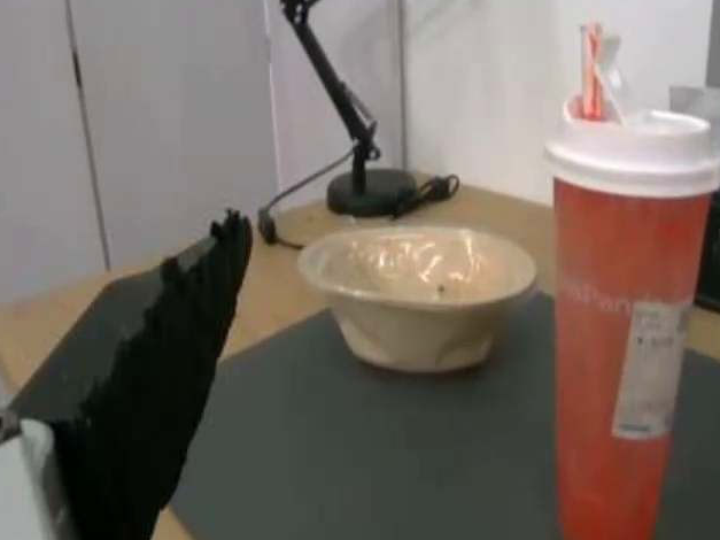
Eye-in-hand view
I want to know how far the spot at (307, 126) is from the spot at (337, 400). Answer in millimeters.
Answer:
I get 843mm.
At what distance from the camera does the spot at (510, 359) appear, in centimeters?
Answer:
Estimated at 50.5cm.
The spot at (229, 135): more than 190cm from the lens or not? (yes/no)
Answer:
No.
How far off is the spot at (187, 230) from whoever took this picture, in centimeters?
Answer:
The camera is 123.2cm from the spot at (187, 230).
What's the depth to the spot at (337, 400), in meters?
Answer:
Around 0.479m.
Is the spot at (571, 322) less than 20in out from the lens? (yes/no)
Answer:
Yes.
